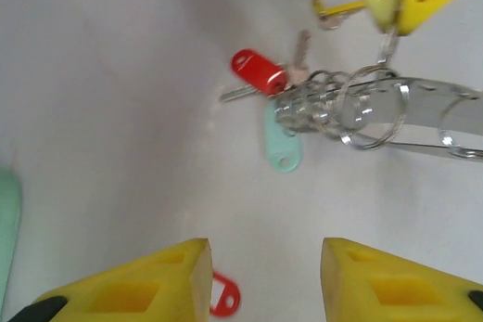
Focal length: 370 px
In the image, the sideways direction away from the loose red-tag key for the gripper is right.
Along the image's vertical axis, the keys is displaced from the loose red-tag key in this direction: up.
